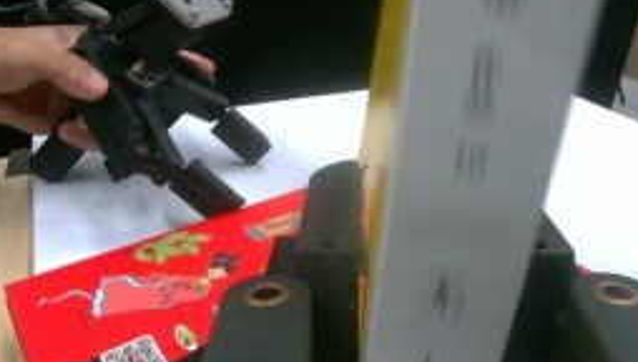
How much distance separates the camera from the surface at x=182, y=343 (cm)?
roughly 22.5 cm
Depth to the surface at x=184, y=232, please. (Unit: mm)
roughly 307 mm
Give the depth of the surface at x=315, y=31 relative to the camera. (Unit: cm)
roughly 129.7 cm
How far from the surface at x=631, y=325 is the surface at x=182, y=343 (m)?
roughly 0.192 m
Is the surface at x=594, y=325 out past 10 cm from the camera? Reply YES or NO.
NO
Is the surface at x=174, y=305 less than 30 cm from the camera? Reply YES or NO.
YES
